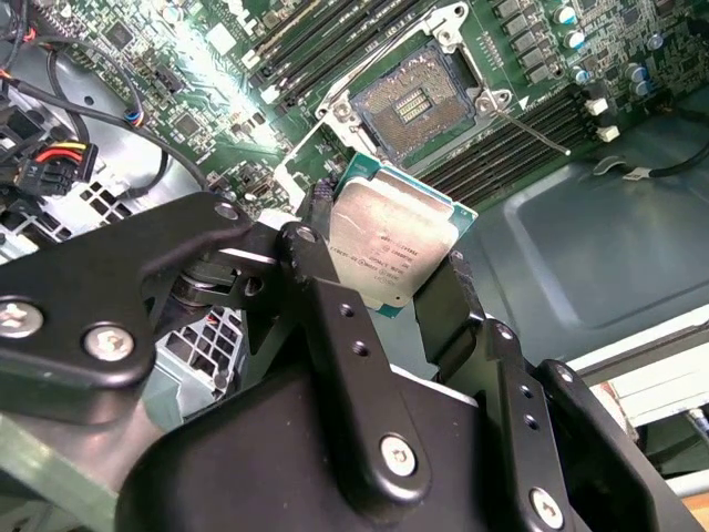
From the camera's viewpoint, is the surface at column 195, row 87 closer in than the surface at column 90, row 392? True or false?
False

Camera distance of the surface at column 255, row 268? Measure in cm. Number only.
10.7

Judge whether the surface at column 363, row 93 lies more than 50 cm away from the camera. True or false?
False

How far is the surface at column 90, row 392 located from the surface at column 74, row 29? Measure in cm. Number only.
26.9

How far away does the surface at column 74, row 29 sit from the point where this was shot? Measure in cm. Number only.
24.5

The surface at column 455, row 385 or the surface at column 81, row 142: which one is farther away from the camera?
surface at column 81, row 142

